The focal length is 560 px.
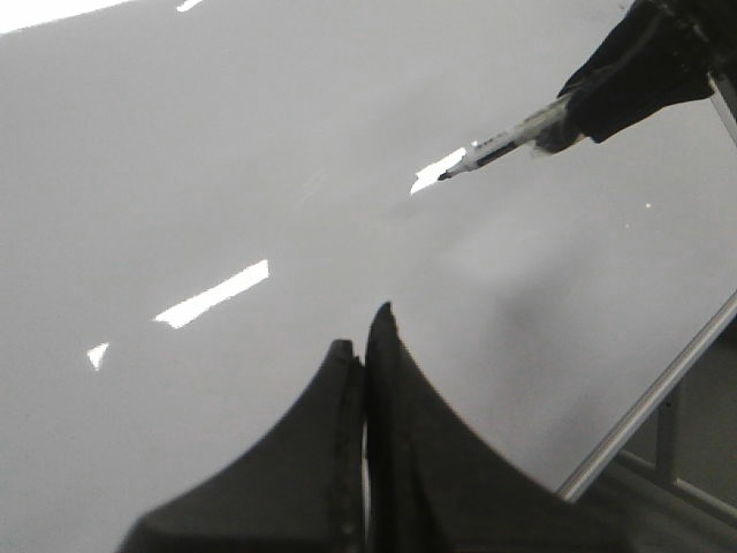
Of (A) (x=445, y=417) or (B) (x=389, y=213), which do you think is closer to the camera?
(A) (x=445, y=417)

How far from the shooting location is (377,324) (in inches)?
4.96

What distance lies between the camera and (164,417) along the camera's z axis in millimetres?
351

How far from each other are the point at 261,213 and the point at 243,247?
0.093ft

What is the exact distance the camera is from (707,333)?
57.9 centimetres

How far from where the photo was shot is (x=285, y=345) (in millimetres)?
394

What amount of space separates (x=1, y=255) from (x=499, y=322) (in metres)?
0.36

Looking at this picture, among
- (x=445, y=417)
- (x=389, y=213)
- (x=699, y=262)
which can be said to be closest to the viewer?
(x=445, y=417)

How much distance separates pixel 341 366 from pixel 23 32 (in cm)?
36.0

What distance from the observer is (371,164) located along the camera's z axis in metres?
0.45

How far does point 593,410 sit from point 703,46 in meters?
0.31

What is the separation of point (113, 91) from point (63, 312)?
0.482 feet

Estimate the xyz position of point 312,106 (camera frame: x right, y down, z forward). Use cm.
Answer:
(-4.4, -11.2, 44.0)

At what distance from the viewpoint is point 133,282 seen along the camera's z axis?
1.179 ft

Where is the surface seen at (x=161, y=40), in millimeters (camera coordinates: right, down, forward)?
(-144, -146, 395)

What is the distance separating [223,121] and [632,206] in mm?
410

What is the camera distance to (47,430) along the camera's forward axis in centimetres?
32.3

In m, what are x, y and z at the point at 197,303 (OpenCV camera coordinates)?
(-0.114, 0.035, 0.374)

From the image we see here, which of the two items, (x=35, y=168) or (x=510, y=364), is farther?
(x=510, y=364)

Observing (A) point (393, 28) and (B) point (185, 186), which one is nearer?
(B) point (185, 186)

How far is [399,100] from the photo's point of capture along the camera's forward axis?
0.48 metres

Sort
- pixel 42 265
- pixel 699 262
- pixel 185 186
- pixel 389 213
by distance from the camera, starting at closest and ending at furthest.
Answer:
1. pixel 42 265
2. pixel 185 186
3. pixel 389 213
4. pixel 699 262

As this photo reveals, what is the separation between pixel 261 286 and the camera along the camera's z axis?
39.5 centimetres
